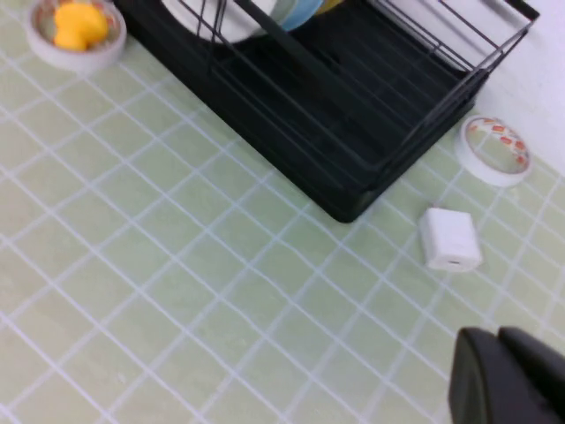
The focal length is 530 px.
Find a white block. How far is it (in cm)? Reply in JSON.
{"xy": [448, 233], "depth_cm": 50.2}
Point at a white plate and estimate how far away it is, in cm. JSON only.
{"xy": [238, 26], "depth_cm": 52.0}
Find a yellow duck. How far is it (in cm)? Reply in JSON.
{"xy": [81, 24], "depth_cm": 49.4}
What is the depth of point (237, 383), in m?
0.396
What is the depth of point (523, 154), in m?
0.629
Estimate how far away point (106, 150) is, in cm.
47.5
